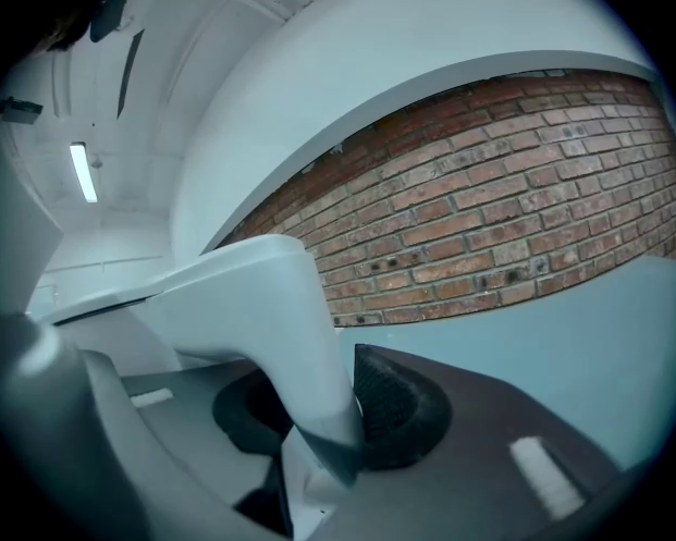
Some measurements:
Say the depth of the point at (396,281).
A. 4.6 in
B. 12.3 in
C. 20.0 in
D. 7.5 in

C

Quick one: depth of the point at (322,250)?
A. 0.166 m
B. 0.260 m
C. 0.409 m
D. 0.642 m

D

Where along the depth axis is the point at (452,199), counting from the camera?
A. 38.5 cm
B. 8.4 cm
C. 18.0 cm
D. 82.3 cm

A

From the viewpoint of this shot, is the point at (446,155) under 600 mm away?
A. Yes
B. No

A

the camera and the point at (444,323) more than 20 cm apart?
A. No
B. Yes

B

